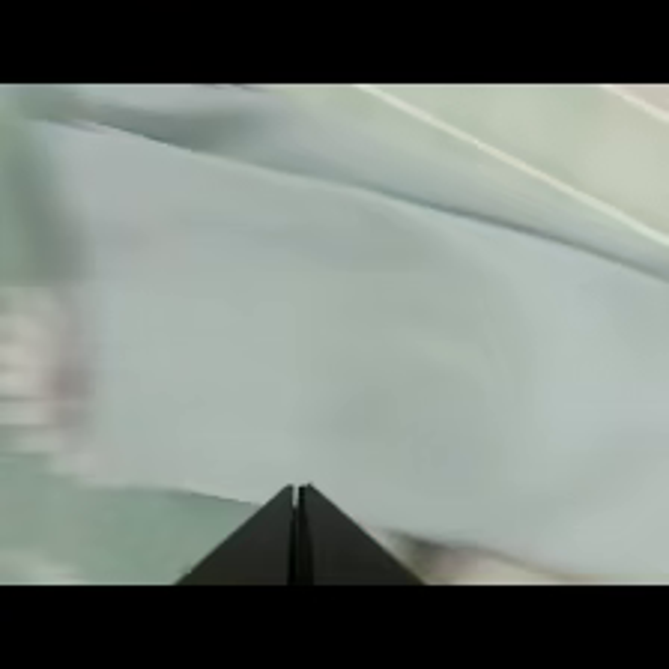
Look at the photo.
1. Work out how far the surface at (216, 237) is from the camera's viewpoint. Report lengths in centimetres.
38.7 cm
2. Distance from camera to the surface at (204, 252) minus distance to the surface at (318, 521): what is it, in centimetres?
22.3 cm
3. closer to camera: the surface at (443, 353) or the surface at (359, 545)?
the surface at (359, 545)
4. depth from camera for the surface at (344, 198)
Report lengths in centimetres.
38.0 cm
5. does the camera sit more than 80 cm from the surface at (542, 461)
Yes or no?
no
6. Tell me how far it is between the surface at (204, 252) and the surface at (443, 353). Report lengths in centimetres.
15.0 cm
